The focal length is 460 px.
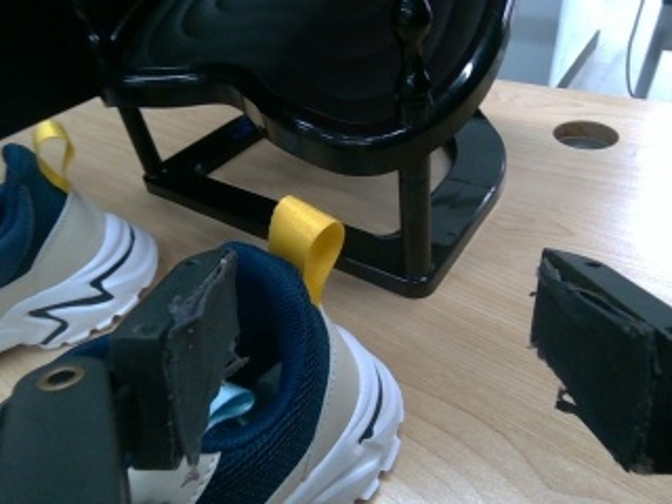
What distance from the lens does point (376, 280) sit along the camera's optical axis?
0.899 ft

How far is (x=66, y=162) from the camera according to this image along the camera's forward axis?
25.1cm

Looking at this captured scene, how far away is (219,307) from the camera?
0.294 feet

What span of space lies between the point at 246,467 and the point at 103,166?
0.391 metres

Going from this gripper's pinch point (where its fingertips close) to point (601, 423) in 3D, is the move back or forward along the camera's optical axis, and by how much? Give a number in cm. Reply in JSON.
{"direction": "back", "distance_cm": 3.5}

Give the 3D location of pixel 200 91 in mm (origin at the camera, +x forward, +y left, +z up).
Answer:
(273, 81, 96)

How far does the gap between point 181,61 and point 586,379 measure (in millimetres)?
298

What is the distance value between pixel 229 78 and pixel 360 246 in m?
0.124

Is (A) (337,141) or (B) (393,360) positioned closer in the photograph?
(A) (337,141)

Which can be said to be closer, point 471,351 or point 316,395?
point 316,395

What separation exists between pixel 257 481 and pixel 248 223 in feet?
0.708

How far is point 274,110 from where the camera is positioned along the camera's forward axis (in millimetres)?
228

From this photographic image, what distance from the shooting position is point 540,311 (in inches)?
3.69

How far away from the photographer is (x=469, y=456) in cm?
19.4

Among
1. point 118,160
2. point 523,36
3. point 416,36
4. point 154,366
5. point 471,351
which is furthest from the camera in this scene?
point 523,36

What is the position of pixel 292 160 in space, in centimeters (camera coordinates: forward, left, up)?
(40.0, 3.7, 8.0)

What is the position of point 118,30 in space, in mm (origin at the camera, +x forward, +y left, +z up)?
(332, 158, 161)

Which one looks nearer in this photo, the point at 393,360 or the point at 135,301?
the point at 393,360

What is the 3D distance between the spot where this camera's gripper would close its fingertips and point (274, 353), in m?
0.059

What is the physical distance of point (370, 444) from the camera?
0.585 feet

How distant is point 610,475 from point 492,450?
0.046 meters

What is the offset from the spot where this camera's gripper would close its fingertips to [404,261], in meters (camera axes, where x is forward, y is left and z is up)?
(0.147, -0.028, 0.001)

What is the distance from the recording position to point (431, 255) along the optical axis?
25.7 centimetres

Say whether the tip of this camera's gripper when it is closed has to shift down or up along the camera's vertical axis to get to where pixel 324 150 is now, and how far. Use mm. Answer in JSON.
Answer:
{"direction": "up", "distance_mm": 54}

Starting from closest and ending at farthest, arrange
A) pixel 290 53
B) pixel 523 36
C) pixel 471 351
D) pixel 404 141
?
pixel 404 141 < pixel 471 351 < pixel 290 53 < pixel 523 36

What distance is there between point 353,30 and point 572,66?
187.0 centimetres

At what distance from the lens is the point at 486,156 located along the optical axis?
34.3 centimetres
